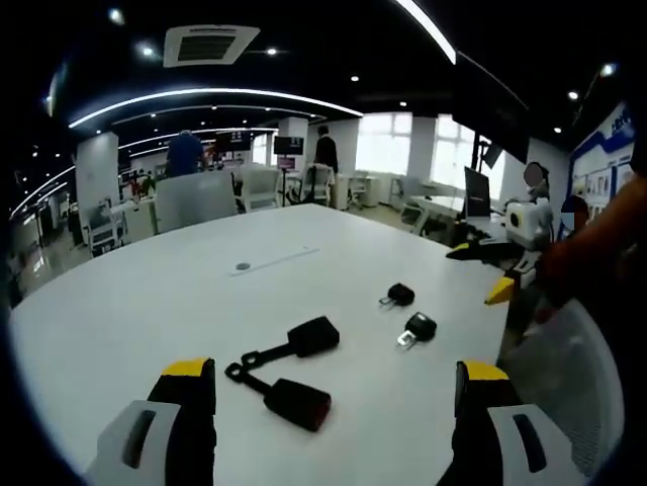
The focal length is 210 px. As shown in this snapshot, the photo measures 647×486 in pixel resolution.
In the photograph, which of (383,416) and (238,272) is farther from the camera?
(238,272)

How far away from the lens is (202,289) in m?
0.431

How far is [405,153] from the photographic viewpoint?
4.258 m

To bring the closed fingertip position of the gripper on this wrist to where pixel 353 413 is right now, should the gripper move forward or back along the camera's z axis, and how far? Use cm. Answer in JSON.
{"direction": "forward", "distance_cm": 10.5}

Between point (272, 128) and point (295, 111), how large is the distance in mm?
1152

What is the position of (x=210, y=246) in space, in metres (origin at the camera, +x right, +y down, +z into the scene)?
(-0.413, -0.041, 0.641)

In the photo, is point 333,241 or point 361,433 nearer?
point 361,433

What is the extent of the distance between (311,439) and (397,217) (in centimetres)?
419.8

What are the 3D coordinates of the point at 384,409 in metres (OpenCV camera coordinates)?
(0.068, 0.198, 0.224)

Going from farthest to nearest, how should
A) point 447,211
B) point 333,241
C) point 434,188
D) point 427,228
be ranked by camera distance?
1. point 434,188
2. point 427,228
3. point 447,211
4. point 333,241

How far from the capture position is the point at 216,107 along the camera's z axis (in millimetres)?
3698

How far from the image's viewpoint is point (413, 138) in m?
4.010

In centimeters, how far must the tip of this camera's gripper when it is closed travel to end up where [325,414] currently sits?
16.0

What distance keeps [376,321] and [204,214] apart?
1.013 m

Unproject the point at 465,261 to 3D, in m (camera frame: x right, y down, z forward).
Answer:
(0.469, 0.011, 0.651)

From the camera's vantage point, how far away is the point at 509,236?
27.1cm

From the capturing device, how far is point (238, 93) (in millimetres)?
3431

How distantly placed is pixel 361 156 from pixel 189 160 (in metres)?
4.434

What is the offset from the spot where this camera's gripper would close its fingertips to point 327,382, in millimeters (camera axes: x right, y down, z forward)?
(-11, 115, 149)

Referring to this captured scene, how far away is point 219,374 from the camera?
250 millimetres

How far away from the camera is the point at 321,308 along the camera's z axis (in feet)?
1.358

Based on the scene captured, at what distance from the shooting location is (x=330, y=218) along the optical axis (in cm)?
100.2

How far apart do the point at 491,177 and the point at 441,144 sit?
4.313 feet

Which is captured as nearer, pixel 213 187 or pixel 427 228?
pixel 213 187

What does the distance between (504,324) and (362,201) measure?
15.393 ft

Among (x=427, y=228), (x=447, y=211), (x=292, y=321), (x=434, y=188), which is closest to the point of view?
(x=292, y=321)

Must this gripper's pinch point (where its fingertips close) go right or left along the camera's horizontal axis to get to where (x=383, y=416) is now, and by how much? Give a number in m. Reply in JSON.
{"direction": "right", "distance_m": 0.062}
